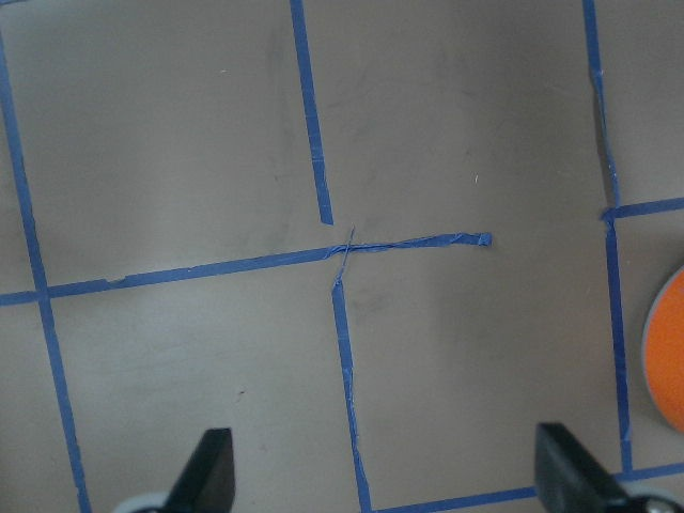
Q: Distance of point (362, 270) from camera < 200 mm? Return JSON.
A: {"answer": false}
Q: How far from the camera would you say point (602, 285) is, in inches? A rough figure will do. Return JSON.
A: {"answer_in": 17}
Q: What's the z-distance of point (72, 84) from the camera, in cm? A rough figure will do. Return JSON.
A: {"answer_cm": 40}
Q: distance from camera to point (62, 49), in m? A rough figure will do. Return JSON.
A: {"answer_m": 0.39}
